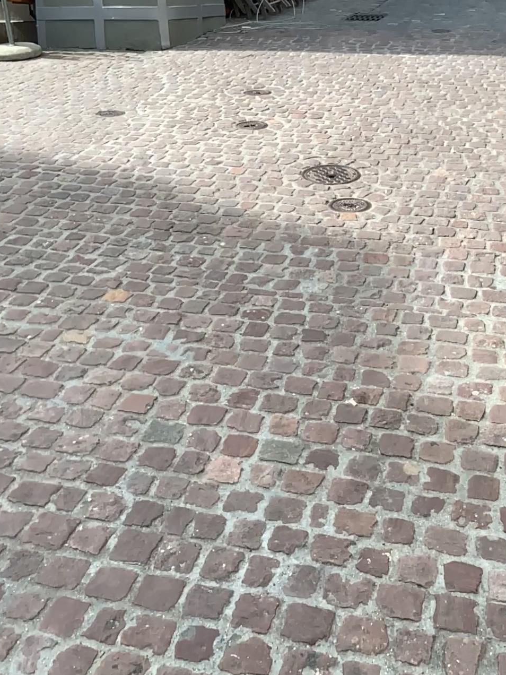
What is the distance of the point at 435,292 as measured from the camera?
3175mm

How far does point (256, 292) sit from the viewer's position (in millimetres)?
3201

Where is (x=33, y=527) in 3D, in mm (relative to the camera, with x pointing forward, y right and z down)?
(2051, -525, 455)

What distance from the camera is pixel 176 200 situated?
13.4 ft

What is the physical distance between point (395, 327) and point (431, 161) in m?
1.89

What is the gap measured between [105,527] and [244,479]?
0.38 meters

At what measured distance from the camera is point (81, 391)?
260cm

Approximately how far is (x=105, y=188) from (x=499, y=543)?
9.46 feet

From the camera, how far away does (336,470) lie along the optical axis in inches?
88.0

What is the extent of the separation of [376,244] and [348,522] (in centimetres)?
177

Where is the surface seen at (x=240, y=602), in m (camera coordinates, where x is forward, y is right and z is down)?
(1.82, -0.03, 0.57)

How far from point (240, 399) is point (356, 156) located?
8.00 feet

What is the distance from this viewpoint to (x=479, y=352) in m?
2.78

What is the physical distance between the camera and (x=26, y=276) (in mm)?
3357

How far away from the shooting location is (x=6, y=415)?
2.49 m

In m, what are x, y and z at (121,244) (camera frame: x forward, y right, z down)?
(3.63, -0.56, -0.39)

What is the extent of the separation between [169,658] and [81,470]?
690mm

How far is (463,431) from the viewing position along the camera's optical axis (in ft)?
7.82
